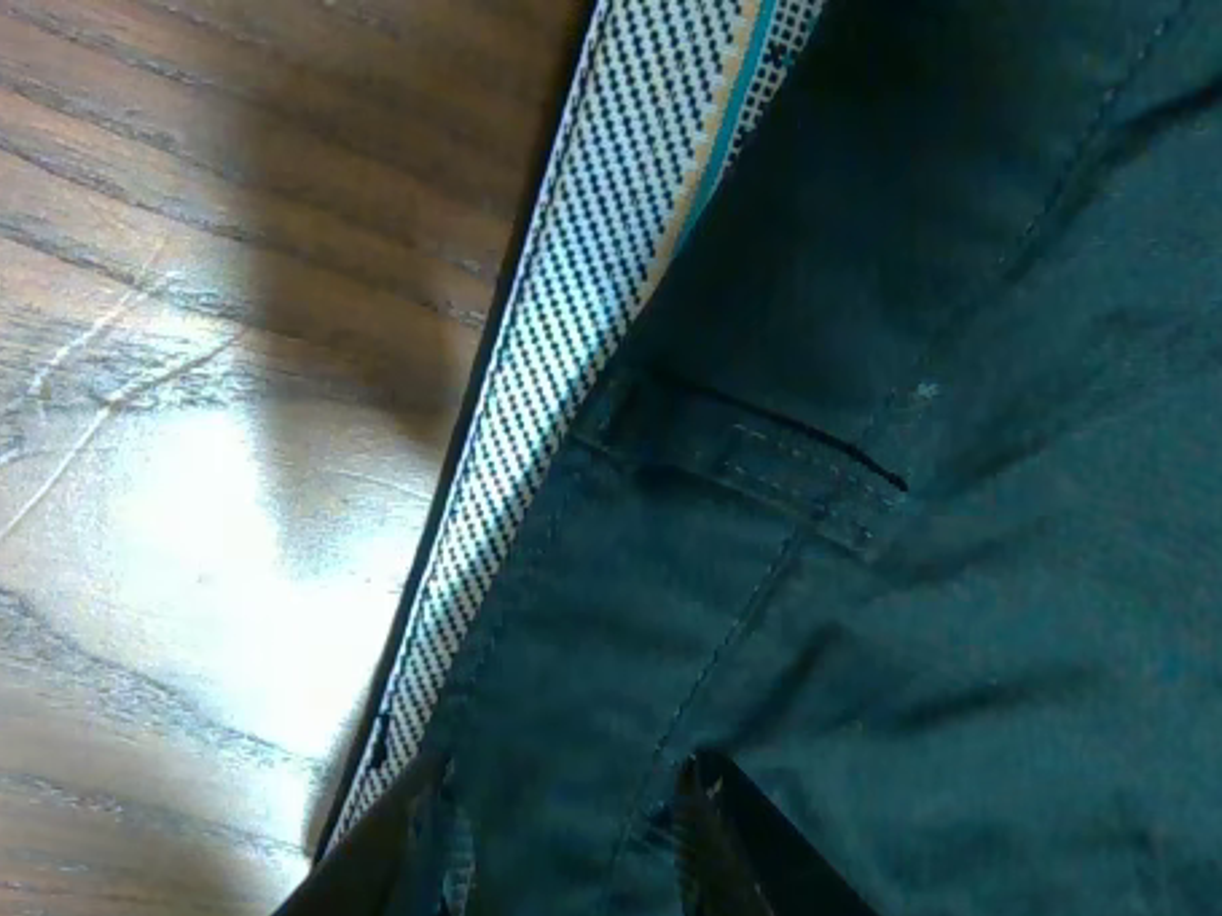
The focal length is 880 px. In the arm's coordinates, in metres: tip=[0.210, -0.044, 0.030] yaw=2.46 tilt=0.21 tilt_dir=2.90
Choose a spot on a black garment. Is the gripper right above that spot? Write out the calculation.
Black garment: at (970, 552)
Where the gripper would land: (516, 603)
Gap right in the picture ≈ 0.074 m
Gap up in the picture ≈ 0.005 m
Picture right, in the arm's axes = (cos(yaw), sin(yaw)) = (cos(2.46), sin(2.46)) = (-0.777, 0.630)
Picture up, in the arm's axes = (-sin(yaw), cos(yaw)) = (-0.630, -0.777)
Move = gap right × picture right + gap up × picture up = 0.074 × (-0.777, 0.630) + 0.005 × (-0.630, -0.777) = (-0.061, 0.043) m
Target = tip + move = (0.210, -0.044) + (-0.061, 0.043) = (0.149, -0.001) m
Distance to move = √((-0.061)² + 0.043²) = 0.075 m
Lined up (within 0.02 m)? 0.075 ≥ 0.02, so no
